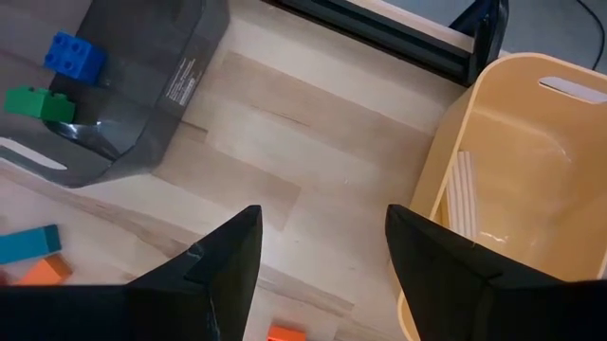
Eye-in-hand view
Which sits further from the lens, the spot at pixel [204, 28] or the spot at pixel [330, 130]?
the spot at pixel [330, 130]
Estimate depth: the spot at pixel [297, 256]. Use inches. No need to be exact. Say it as you would aloud.
eleven inches
please estimate depth for the spot at pixel [376, 87]
Use inches. No need to be exact. Say it as you would aloud.
eleven inches
How far away does the spot at pixel [312, 57] sit from the point where this was shot (inches)? No need to be exact. Say it as you would aloud.
eleven inches
Measure the spot at pixel [204, 28] to the spot at pixel [27, 297], straight line. Use inches. No need to be exact. Say it as you would aloud.
nine inches
From this vantage point, how far off is the spot at pixel [303, 176] (inches)? No need to be exact. Say it as you would aloud.
eleven inches
